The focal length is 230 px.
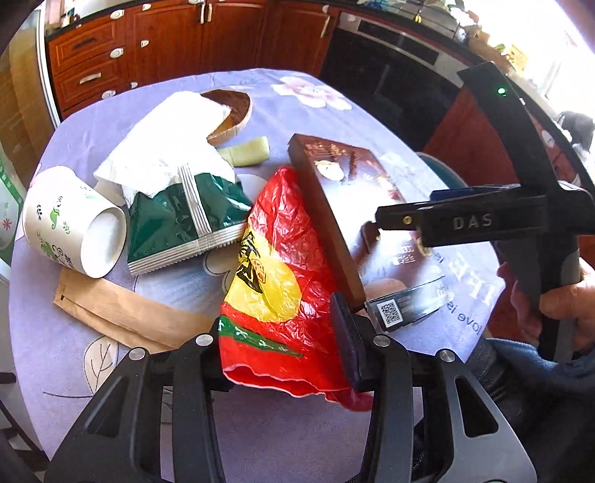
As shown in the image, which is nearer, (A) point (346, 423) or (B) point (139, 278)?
(A) point (346, 423)

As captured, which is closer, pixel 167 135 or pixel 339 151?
pixel 167 135

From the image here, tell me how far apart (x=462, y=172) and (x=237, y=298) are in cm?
80.1

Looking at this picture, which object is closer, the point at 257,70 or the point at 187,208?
the point at 187,208

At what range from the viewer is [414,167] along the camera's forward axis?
0.30 m

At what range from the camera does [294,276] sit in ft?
0.46

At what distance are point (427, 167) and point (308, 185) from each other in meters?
0.26

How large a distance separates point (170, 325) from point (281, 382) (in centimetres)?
8.7

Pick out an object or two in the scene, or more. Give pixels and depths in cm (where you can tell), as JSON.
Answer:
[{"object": "white napkin", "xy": [167, 145], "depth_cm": 15.2}, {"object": "brown Pocky box", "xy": [335, 208], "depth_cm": 16.2}, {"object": "green foil packet", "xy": [179, 219], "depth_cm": 14.4}, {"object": "brown paper sleeve", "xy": [119, 312], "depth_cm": 11.8}, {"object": "pale peel", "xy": [249, 152], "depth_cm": 21.8}, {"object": "tipped paper cup", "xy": [71, 223]}]

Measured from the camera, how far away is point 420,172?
0.30 m

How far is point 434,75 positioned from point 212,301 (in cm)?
84.8

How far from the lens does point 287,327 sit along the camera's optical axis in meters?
0.11

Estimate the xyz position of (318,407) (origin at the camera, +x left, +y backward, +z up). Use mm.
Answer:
(-18, -118, -107)

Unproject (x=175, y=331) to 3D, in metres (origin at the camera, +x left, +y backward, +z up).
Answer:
(0.073, -0.125, -0.058)

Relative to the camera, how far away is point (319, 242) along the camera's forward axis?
6.49 inches

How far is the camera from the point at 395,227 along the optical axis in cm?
14.6

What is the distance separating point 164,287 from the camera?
140 millimetres

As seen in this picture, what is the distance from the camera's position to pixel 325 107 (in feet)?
1.14
